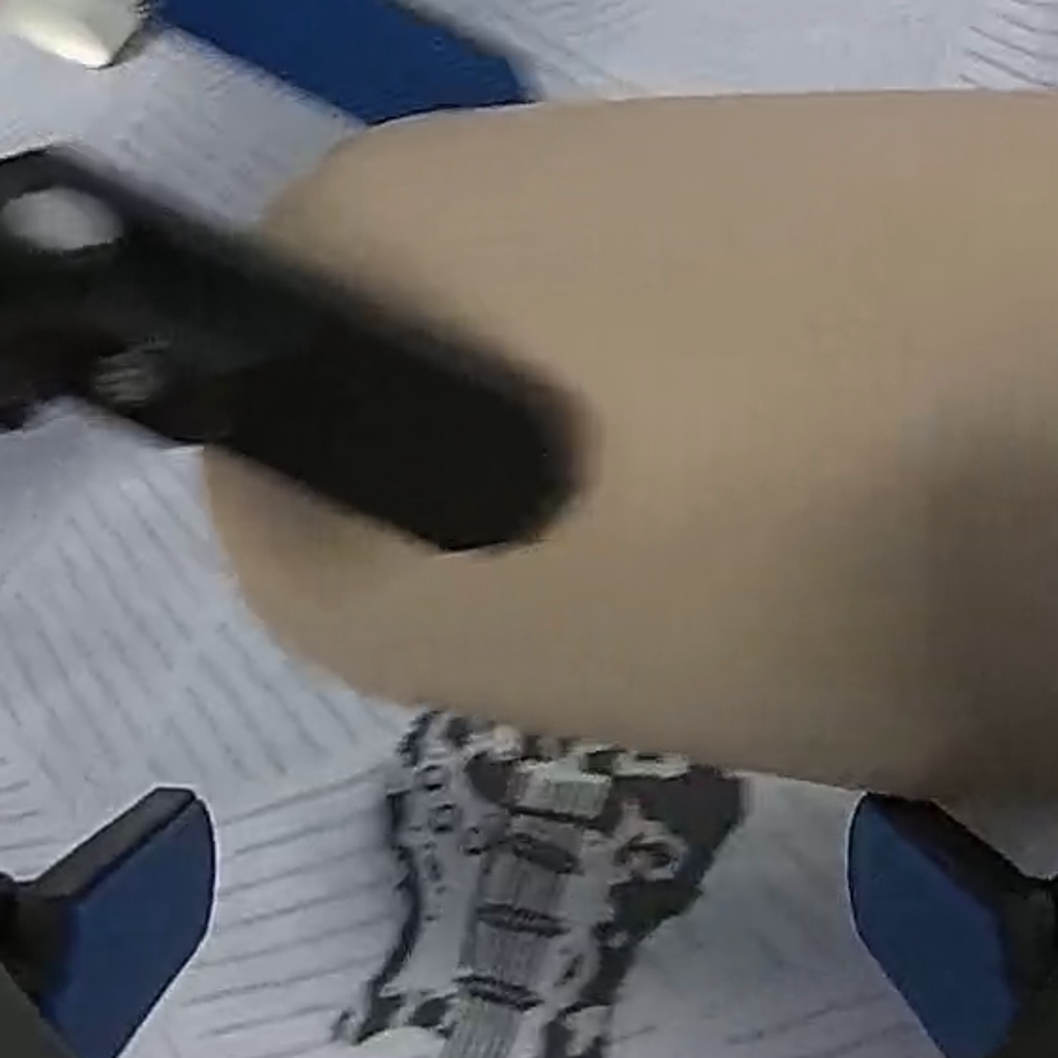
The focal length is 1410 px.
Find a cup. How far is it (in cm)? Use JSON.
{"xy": [791, 466], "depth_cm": 11.6}
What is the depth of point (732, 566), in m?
0.121
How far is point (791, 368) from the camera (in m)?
0.116
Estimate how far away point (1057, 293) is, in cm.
10.8
